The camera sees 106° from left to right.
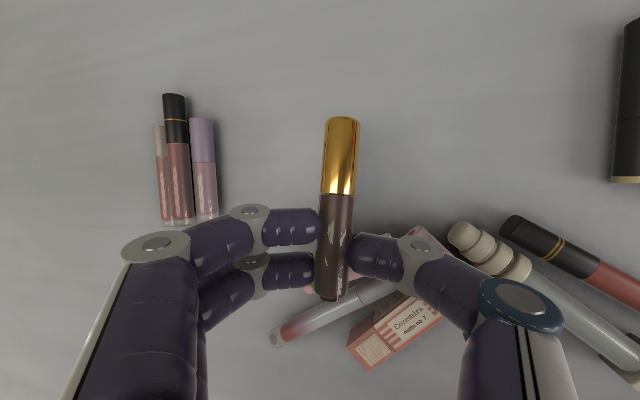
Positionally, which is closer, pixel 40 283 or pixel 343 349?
pixel 343 349

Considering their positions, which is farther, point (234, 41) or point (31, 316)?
point (31, 316)

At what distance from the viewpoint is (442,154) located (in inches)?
5.72

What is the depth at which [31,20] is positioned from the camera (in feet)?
0.75

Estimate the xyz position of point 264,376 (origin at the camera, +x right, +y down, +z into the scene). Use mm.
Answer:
(-45, 142, 197)

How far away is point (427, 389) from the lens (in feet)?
0.53

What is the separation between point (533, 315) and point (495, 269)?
6.9 centimetres

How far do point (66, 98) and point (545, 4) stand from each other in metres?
0.36

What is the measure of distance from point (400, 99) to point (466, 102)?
0.119 feet

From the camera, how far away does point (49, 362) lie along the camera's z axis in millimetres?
276

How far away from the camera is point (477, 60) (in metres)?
0.14

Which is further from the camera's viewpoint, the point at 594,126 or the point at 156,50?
the point at 156,50

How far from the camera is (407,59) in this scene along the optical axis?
0.477 ft

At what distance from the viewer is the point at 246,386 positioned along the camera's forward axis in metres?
0.20

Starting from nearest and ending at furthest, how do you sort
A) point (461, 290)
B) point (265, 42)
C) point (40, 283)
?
point (461, 290) → point (265, 42) → point (40, 283)

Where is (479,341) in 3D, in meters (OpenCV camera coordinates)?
(0.041, 0.036, 0.062)

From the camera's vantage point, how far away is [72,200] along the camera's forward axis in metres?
0.24

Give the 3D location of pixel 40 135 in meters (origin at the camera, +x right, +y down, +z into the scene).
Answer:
(-0.276, -0.064, 0.242)

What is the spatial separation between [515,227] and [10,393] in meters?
0.57

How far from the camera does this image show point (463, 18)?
136 mm

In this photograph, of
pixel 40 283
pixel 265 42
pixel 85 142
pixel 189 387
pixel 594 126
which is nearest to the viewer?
pixel 189 387

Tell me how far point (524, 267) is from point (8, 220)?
0.47 meters

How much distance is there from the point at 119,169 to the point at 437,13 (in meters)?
0.27
